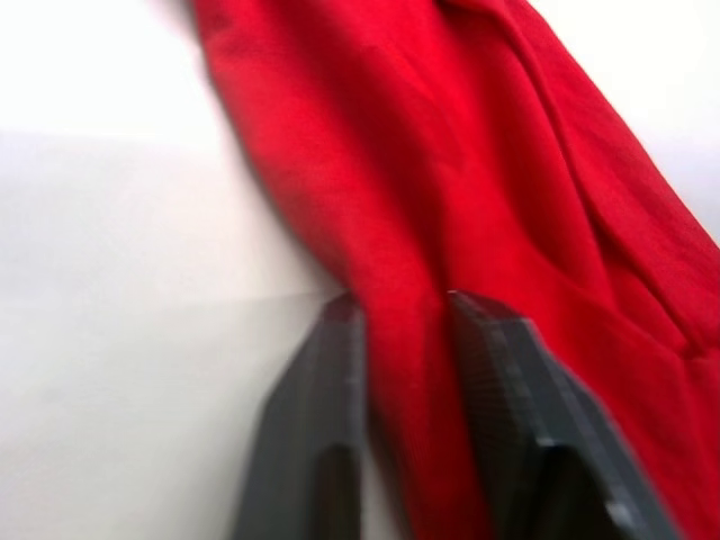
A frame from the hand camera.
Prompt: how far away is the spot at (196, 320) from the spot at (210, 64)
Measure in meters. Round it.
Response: The distance is about 0.08 m.

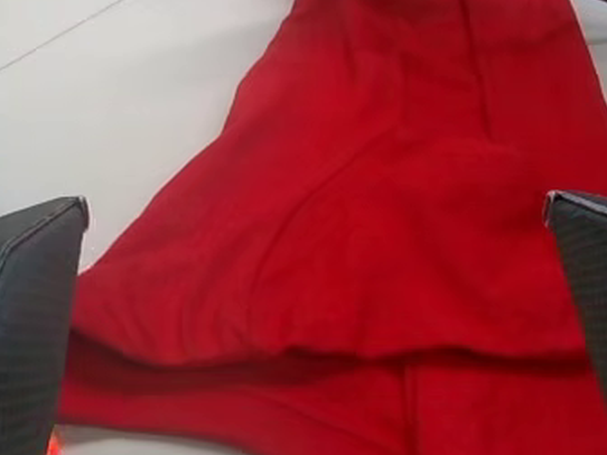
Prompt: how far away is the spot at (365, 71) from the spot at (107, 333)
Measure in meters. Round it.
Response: The distance is about 0.20 m.

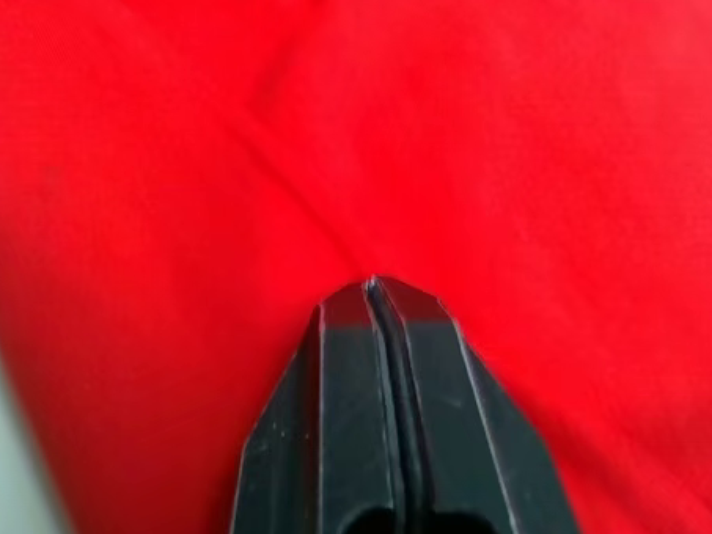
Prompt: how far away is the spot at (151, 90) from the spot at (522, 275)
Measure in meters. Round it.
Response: The distance is about 0.08 m.

